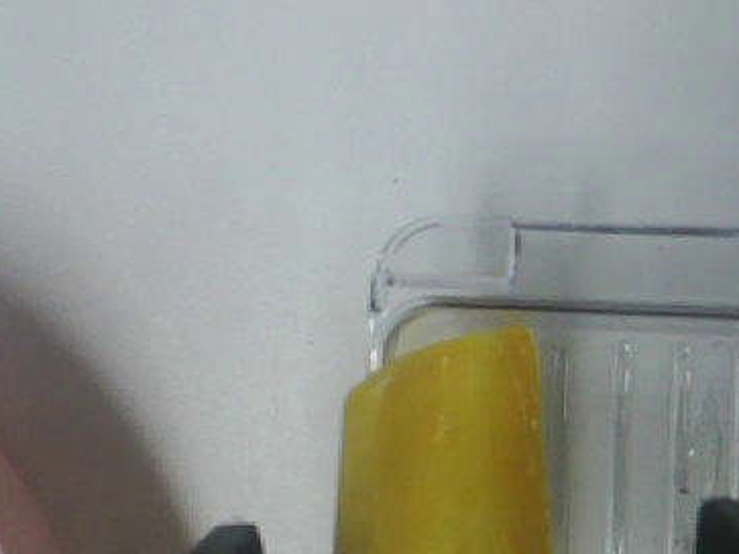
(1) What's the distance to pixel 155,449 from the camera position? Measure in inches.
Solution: The depth is 8.0 in.
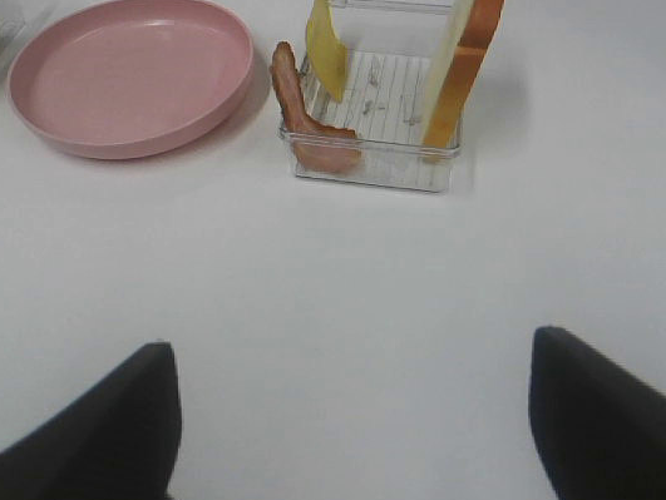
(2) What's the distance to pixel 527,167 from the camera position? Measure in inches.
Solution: The depth is 19.2 in.
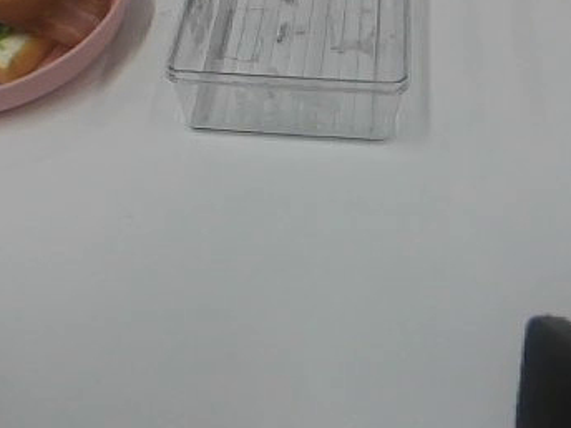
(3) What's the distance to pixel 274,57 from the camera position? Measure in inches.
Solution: The depth is 20.6 in.
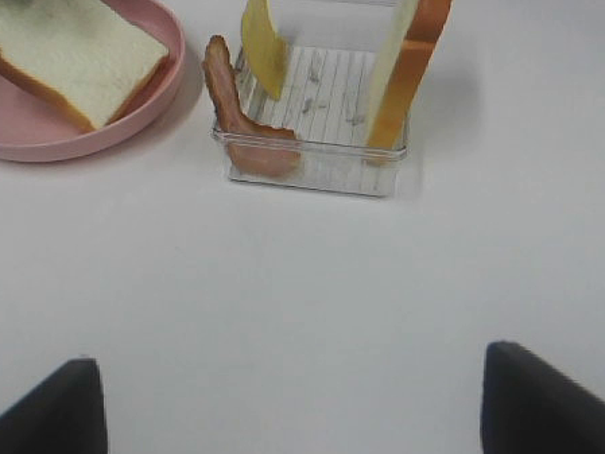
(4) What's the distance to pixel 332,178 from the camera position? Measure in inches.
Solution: The depth is 18.7 in.
